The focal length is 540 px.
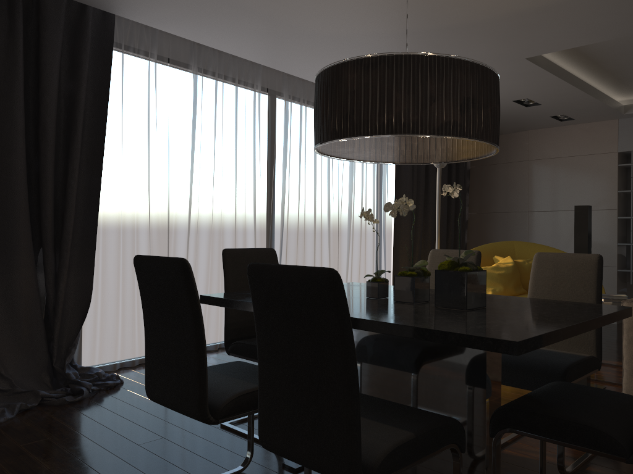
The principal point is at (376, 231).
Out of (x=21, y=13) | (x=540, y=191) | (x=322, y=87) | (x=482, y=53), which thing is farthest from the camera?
(x=540, y=191)

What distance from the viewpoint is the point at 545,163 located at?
721cm

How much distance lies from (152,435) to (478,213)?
6014 mm

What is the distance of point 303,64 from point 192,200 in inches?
59.4

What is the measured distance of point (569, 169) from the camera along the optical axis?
7.00m

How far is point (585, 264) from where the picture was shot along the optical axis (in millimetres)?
2780

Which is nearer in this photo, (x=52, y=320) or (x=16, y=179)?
(x=16, y=179)

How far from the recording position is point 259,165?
17.2 feet

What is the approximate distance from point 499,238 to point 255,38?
479 cm

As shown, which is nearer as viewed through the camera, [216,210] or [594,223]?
[216,210]

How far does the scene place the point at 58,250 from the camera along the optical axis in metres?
3.69

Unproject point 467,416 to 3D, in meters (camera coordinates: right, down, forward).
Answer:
(0.35, 0.72, 2.11)

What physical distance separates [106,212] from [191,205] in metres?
0.75

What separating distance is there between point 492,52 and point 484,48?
0.38 ft

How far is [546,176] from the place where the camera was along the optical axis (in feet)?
23.6

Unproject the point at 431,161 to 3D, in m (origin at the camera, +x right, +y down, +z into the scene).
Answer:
(0.27, -0.35, 2.72)

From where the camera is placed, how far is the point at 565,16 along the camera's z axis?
3.58 m

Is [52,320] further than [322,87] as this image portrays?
Yes

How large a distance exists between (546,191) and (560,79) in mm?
2422

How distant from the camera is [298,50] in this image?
169 inches

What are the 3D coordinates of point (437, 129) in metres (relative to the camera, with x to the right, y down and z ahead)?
(0.23, -0.37, 2.00)

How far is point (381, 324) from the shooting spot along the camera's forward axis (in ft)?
5.92

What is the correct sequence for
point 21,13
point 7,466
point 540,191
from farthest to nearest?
point 540,191 → point 21,13 → point 7,466
